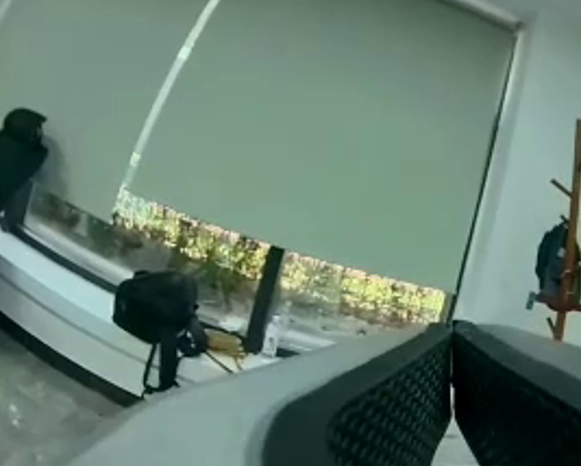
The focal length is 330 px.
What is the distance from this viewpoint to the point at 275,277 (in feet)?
5.373

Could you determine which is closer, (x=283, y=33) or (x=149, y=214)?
(x=283, y=33)

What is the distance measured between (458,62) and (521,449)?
5.991ft

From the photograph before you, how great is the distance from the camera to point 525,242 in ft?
4.019

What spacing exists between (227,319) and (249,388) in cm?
179.4

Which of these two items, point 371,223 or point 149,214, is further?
point 149,214

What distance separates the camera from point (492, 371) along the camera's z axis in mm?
80

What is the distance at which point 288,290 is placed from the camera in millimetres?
1730

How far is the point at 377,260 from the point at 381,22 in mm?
1231

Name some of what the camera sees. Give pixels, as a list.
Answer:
- coat stand [579,181]

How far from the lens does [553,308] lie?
2.723 ft

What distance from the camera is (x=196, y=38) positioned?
1.630 m

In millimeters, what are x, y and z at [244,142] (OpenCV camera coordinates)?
(-228, -414, 1600)

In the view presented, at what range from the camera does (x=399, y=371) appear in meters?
0.086

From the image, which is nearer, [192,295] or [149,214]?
[192,295]

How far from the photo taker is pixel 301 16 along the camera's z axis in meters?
1.535

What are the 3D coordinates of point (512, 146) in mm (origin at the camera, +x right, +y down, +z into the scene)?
(981, -371, 1216)

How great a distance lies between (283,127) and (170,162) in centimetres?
57.3
